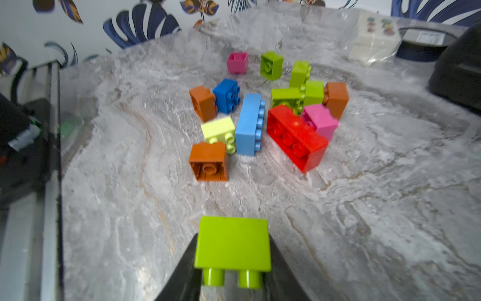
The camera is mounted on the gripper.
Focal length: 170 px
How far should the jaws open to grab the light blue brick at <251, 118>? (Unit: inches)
about 1.0 inches
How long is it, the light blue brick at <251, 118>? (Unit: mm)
about 66 millimetres
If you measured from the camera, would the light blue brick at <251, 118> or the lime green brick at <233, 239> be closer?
the lime green brick
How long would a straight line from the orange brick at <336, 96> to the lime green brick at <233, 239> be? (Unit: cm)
about 17.9 centimetres
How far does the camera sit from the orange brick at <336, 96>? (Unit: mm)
about 181 millimetres
